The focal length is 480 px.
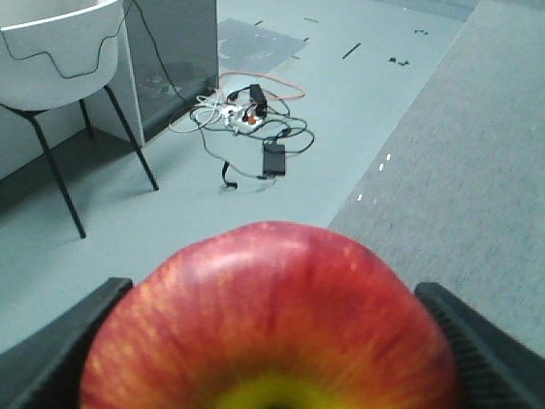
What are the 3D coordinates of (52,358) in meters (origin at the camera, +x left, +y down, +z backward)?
(0.038, 0.026, -0.084)

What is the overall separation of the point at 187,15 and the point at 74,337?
7.293 ft

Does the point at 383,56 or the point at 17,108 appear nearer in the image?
the point at 17,108

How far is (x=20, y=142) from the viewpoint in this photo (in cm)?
198.6

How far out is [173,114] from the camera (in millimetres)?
2340

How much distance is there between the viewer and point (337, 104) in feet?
8.317

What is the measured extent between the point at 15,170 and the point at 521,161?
1.931m

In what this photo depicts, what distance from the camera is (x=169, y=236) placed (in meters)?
1.783

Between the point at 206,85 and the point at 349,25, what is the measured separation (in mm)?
1371

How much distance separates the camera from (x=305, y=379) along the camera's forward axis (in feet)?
0.282

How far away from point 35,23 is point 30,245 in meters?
0.808

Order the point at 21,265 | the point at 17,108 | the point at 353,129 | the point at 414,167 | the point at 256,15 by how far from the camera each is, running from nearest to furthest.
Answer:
the point at 414,167, the point at 17,108, the point at 21,265, the point at 353,129, the point at 256,15

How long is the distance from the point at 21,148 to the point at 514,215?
6.321 feet

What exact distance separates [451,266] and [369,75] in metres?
2.357

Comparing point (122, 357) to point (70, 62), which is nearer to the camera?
point (122, 357)

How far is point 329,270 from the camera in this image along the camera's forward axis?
92 mm

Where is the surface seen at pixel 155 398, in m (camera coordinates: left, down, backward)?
(0.020, 0.033, -0.083)

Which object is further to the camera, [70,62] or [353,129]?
[353,129]

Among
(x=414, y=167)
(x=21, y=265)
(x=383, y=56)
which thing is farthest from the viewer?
(x=383, y=56)

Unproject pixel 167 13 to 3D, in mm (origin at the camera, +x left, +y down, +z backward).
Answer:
(439, -800, -1994)

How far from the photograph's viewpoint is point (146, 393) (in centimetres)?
8.4

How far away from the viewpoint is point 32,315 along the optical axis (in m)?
1.518

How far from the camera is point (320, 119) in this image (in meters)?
2.418
